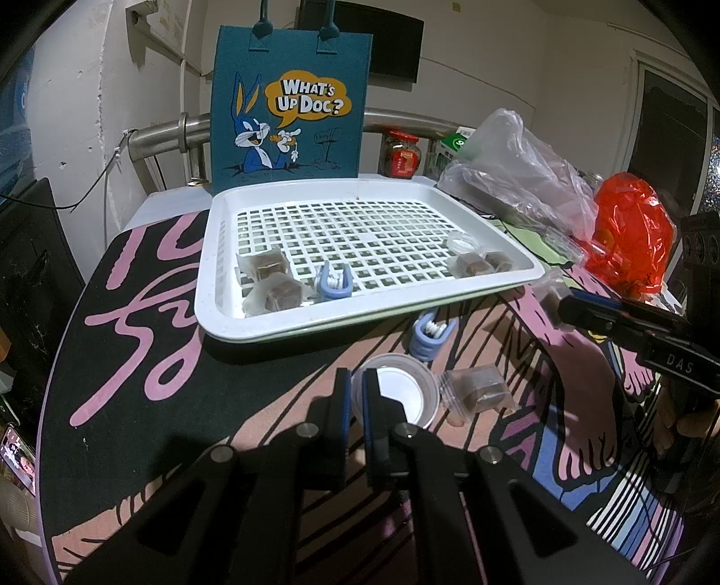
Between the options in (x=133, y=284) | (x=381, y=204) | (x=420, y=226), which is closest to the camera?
(x=133, y=284)

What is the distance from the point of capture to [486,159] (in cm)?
42.5

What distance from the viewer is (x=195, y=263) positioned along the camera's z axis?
241mm

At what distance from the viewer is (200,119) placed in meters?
0.361

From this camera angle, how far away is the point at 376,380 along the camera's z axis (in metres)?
0.109

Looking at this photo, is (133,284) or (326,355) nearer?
(326,355)

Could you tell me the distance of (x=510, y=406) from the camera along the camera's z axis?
0.159 meters

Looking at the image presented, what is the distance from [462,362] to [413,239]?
0.160 meters

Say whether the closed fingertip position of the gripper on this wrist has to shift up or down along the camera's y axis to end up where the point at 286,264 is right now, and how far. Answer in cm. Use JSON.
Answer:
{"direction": "up", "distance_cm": 6.5}

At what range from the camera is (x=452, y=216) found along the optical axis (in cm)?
35.6

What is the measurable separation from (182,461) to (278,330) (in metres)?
0.094

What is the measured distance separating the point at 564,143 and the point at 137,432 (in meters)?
2.813

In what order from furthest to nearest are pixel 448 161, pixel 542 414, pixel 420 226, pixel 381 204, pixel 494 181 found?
1. pixel 448 161
2. pixel 494 181
3. pixel 381 204
4. pixel 420 226
5. pixel 542 414

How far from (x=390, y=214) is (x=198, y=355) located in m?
0.280

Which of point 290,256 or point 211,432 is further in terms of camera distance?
point 290,256

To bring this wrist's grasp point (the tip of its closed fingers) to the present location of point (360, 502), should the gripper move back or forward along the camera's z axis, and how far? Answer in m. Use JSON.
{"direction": "back", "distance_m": 0.020}

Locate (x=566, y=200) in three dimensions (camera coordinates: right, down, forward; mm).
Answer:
(373, -184, 361)

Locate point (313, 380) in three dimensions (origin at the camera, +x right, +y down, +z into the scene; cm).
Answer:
(-2.6, 4.7, 16.4)

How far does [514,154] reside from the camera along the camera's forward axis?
0.363 m

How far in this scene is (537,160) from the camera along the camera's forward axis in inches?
14.71

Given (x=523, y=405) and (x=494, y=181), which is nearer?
(x=523, y=405)

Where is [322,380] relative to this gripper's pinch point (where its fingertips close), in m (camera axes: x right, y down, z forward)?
(-0.021, 0.012, 0.034)

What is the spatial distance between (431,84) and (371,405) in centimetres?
203.1

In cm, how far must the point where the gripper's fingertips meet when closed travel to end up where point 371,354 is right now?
5.5

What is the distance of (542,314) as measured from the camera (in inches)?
9.49

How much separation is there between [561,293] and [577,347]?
0.106m

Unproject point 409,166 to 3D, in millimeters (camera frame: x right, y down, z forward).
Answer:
(113, -294, 531)
